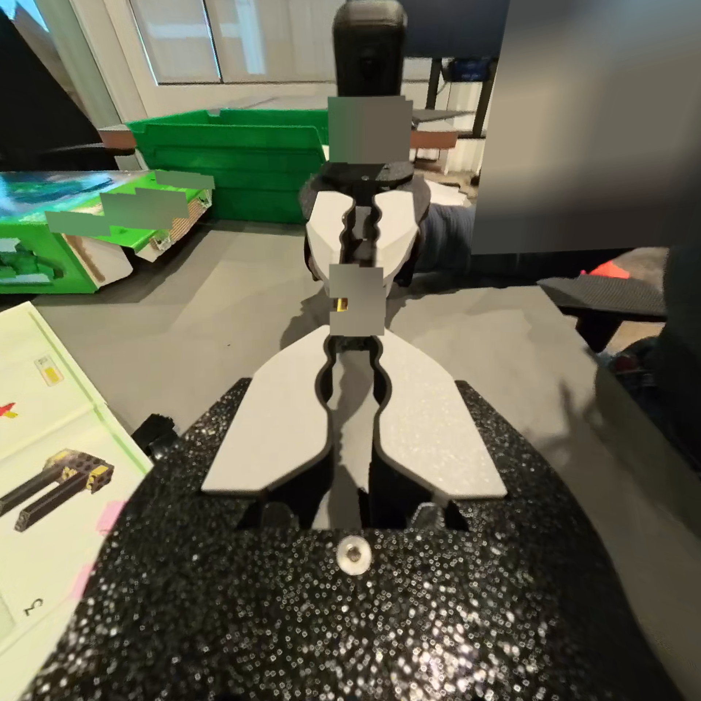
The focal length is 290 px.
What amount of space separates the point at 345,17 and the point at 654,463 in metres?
0.327

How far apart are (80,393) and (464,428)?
0.903 ft

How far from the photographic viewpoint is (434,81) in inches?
85.52

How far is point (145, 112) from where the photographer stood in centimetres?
332.1

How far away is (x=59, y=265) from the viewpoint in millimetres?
301

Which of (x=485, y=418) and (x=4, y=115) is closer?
(x=485, y=418)

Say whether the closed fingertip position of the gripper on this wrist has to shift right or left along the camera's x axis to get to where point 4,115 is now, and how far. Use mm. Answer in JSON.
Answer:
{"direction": "left", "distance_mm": 974}

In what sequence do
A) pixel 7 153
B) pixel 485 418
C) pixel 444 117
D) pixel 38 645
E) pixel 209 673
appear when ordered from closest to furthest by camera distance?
pixel 209 673, pixel 485 418, pixel 38 645, pixel 444 117, pixel 7 153

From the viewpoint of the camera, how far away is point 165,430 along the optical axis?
0.650ft

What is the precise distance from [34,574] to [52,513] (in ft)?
0.086

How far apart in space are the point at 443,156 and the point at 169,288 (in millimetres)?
3898

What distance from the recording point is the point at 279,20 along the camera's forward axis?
9.431 ft

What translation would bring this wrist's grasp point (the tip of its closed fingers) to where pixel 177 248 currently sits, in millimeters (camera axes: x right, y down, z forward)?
(-244, -134, 269)

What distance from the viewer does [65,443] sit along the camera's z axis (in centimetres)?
17.7

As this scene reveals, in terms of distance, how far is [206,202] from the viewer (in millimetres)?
426

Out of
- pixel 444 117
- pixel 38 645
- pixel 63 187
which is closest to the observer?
pixel 38 645

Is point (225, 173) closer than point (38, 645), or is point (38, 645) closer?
point (38, 645)

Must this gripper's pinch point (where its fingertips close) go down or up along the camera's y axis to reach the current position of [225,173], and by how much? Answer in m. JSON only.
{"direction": "up", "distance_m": 0.251}

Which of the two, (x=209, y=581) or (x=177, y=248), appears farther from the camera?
(x=177, y=248)

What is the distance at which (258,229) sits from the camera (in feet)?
1.513

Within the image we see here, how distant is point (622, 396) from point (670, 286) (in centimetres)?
8.5

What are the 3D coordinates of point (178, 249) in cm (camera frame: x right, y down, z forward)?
(-24.0, -14.1, 41.0)

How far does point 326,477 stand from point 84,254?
37.3cm

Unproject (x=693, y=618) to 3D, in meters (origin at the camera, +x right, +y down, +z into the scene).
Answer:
(0.154, 0.121, 0.132)

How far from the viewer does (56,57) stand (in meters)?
2.740

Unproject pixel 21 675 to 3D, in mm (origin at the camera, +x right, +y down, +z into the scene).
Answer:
(-133, 131, 119)

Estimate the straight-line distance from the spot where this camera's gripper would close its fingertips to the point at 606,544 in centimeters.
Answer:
17.3
